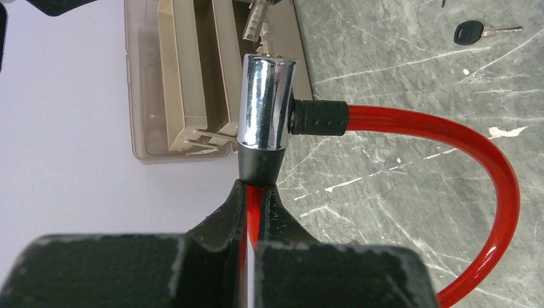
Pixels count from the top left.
Let me know the depth of pixel [61, 211]. Answer: About 22.4 inches
Let me know the depth of pixel [519, 128]. Answer: About 11.4 inches
Let me know the depth of pixel [418, 38]. Answer: About 14.9 inches
